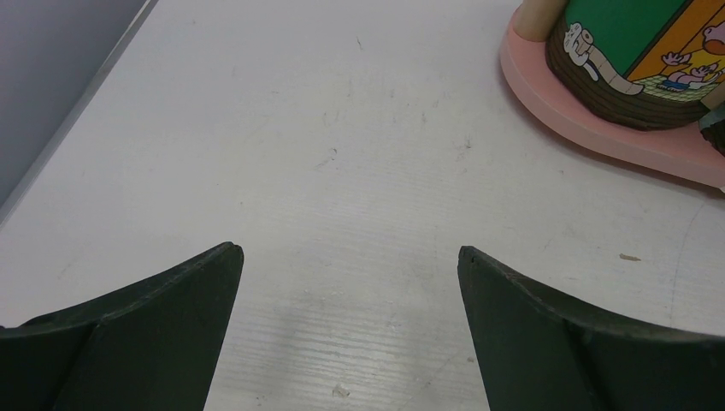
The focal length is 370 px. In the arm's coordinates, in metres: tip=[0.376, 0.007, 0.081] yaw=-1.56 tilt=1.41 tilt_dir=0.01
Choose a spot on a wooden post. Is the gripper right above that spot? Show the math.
Wooden post: at (532, 30)
Going straight down, the gripper lands at: (347, 304)
Offset right in the image ≈ 0.131 m
Offset up in the image ≈ 0.193 m
Image right, in the arm's axes = (cos(yaw), sin(yaw)) = (cos(-1.56), sin(-1.56)) = (0.011, -1.000)
Image up, in the arm's axes = (-sin(yaw), cos(yaw)) = (1.000, 0.011)
Move = offset right * image right + offset up * image up = 0.131 * (0.011, -1.000) + 0.193 * (1.000, 0.011) = (0.194, -0.129) m
Goal = tip + move = (0.376, 0.007) + (0.194, -0.129) = (0.570, -0.122) m
Length of the move = sqrt(0.194^2 + (-0.129)^2) = 0.233 m
Lined up (within 0.02 m)? 0.233 >= 0.02, so no
